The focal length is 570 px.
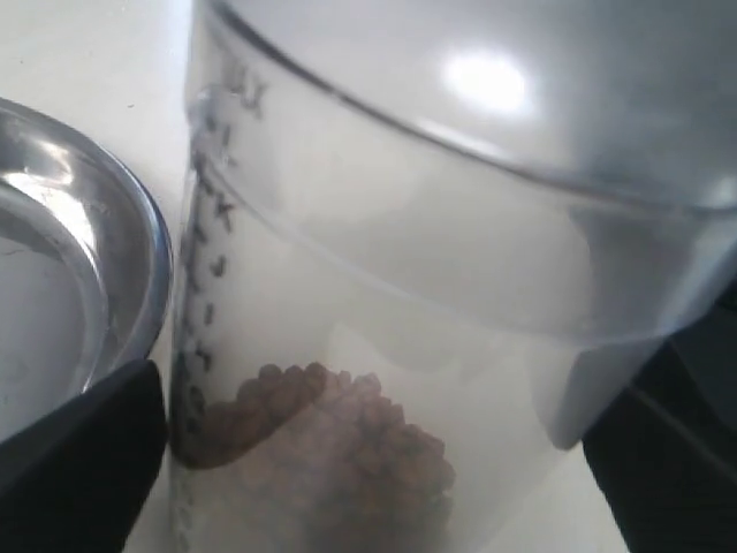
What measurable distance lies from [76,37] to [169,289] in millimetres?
292

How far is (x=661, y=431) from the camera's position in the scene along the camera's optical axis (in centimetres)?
8.5

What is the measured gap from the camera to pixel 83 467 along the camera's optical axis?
80 millimetres

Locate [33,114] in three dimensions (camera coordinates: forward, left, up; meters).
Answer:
(0.242, 0.141, 0.058)

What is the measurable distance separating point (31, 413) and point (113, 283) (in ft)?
0.183

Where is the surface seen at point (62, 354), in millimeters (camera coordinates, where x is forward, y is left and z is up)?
(202, 107, -36)

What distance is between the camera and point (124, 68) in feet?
1.260

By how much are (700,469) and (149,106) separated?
35.1 centimetres

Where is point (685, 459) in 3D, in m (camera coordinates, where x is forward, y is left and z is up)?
(0.080, -0.045, -0.029)

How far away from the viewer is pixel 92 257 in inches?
9.15

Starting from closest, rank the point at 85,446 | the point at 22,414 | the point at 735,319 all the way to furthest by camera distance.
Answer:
the point at 85,446 → the point at 22,414 → the point at 735,319

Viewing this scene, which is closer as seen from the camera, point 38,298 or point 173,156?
point 38,298

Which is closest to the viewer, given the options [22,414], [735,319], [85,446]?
[85,446]

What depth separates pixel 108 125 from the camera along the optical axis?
32.6cm

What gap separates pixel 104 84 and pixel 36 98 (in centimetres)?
4.4

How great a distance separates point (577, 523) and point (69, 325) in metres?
0.200

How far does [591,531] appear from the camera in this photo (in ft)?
0.679

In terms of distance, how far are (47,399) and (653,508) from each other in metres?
0.179

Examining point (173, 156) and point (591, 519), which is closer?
point (591, 519)

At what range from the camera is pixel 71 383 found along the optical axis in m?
0.194

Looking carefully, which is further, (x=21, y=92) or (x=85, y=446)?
(x=21, y=92)

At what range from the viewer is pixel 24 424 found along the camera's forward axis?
0.588ft

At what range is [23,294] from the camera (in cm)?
21.8
